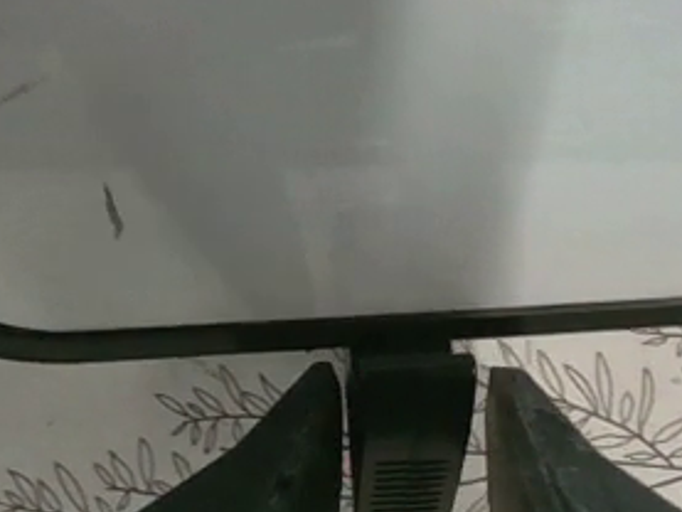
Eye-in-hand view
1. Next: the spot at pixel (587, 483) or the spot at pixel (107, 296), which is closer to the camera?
the spot at pixel (587, 483)
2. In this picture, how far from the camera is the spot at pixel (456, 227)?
approximately 4.7 inches
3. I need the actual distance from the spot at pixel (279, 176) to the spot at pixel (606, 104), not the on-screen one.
approximately 1.3 inches
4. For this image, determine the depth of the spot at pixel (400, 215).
approximately 4.6 inches
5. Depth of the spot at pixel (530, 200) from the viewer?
approximately 4.6 inches
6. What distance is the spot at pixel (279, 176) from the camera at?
approximately 4.3 inches
